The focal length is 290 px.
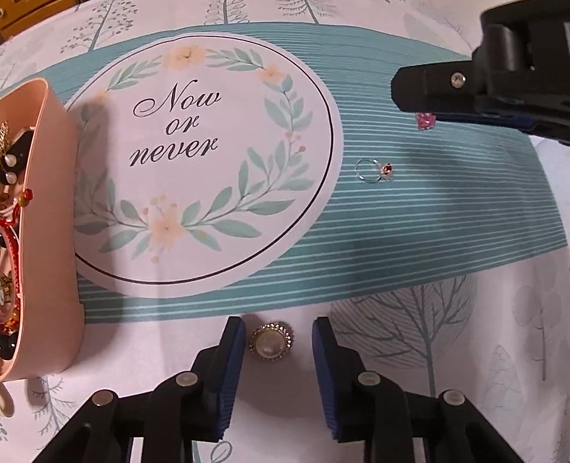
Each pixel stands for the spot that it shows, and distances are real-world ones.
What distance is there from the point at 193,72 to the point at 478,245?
227 millimetres

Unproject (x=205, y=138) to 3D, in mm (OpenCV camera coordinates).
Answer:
(-46, -55, 157)

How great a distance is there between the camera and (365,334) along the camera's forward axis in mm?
133

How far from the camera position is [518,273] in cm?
15.6

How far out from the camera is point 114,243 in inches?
5.19

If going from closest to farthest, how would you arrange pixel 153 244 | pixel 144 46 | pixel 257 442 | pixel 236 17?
pixel 257 442 → pixel 153 244 → pixel 144 46 → pixel 236 17

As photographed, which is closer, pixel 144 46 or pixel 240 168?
pixel 240 168

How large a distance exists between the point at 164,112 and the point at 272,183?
86mm

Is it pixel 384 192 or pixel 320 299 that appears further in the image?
pixel 384 192

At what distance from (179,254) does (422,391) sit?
5.86 inches

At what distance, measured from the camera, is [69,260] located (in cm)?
11.9

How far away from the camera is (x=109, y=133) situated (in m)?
0.152

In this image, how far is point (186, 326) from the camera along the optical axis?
0.124 metres

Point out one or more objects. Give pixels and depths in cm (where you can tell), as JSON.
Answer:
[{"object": "round pearl-centred brooch", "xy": [270, 342], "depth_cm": 12.6}, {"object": "tablecloth", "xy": [426, 234], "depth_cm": 15.4}, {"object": "red-stone ring", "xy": [373, 171]}, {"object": "pink tray", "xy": [54, 187], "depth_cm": 11.3}]

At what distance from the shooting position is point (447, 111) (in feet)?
0.261

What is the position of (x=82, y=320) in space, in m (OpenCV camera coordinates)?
(-0.104, 0.045, 0.115)

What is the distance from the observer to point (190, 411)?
6.2 cm
